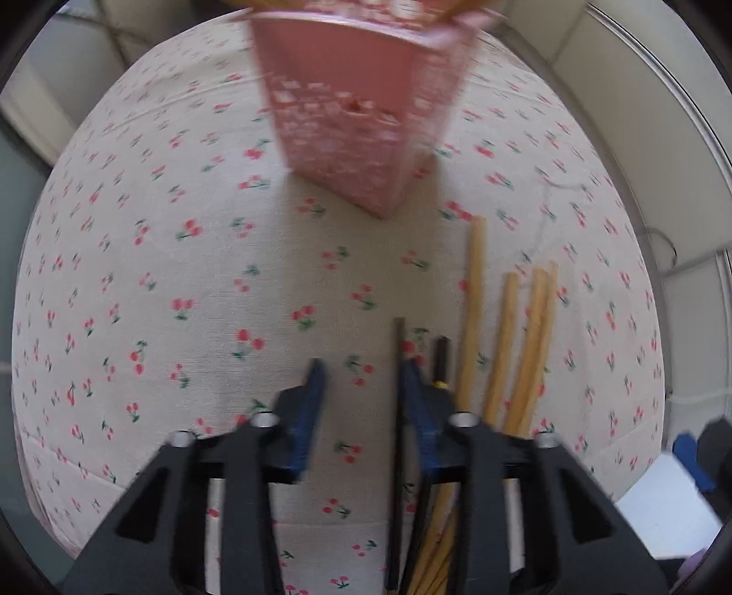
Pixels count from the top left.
Question: what is the distance from camera to the point at (266, 292) minus the distance to the pink perforated utensil holder seen at (362, 119)
[cm] Return JSON.
Answer: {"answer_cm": 4.5}

Question: Not the pixel distance, the real one: how far is the black chopstick seen at (398, 412) from the point at (155, 265)? [cm] Return JSON.
Answer: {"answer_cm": 15.3}

Question: Can you measure the pink perforated utensil holder seen at (362, 119) to the point at (440, 85)? [cm] Return JSON.
Answer: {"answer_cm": 3.2}

Question: Camera-to-black chopstick seen at (398, 412) range? [cm] Return JSON.
Answer: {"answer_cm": 12.3}

Question: Tell me the distance from the viewpoint to the point at (305, 272). [cm] Return JSON.
Answer: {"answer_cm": 13.5}

Question: Which is closest to the camera between the point at (440, 85) and the point at (517, 347)? Return JSON.
Answer: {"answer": "point at (440, 85)"}

